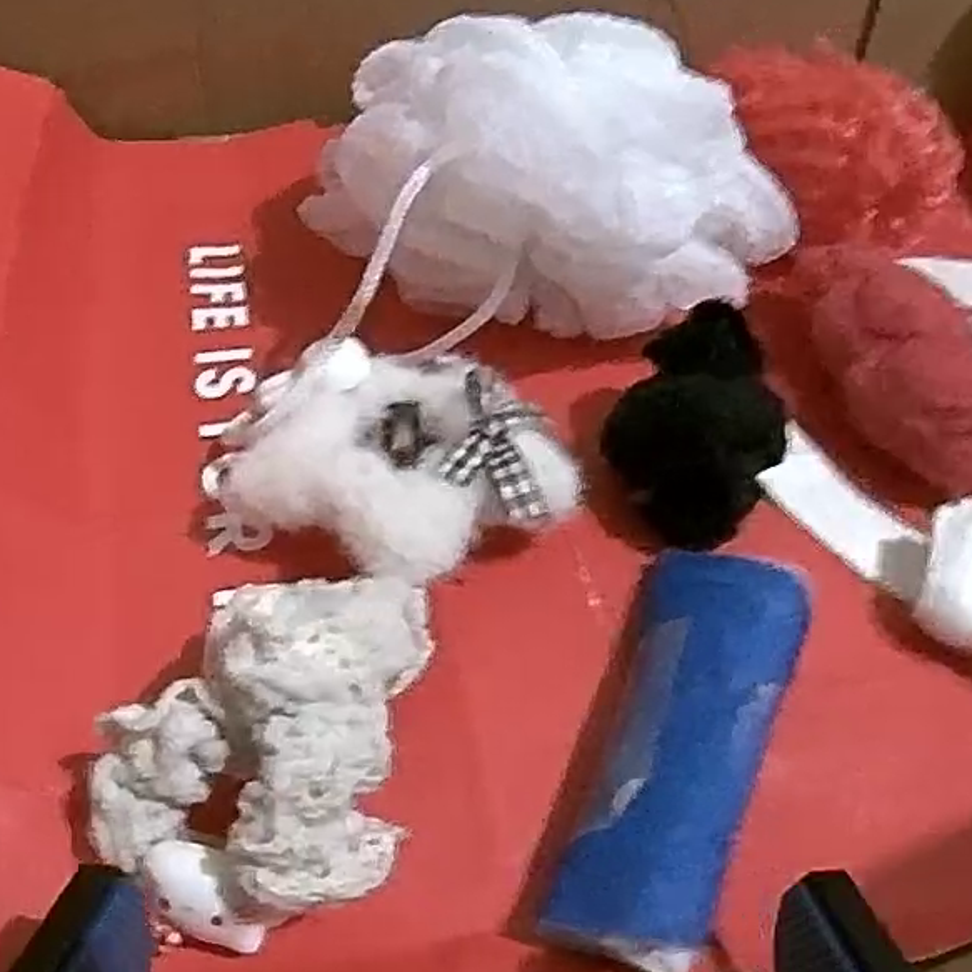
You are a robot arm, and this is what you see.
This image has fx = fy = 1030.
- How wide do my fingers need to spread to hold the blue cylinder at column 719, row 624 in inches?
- 0.9 inches
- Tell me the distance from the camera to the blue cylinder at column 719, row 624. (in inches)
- 6.7 inches
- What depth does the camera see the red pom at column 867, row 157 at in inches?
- 8.7 inches
